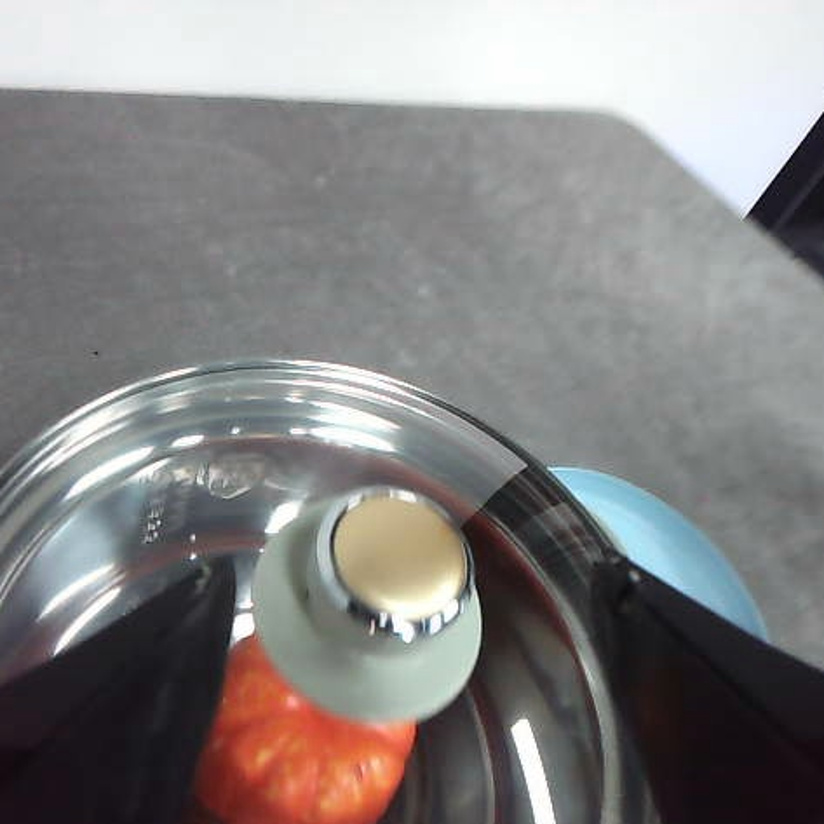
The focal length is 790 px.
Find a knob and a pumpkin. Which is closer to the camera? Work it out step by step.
Knob: pixel (378, 600), depth ≈ 20.8 cm
Pumpkin: pixel (303, 755), depth ≈ 26.3 cm
Comparison: 20.8 < 26.3
Closer to the camera: knob
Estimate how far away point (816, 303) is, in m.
0.869
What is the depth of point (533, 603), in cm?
32.8
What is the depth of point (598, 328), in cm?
68.8
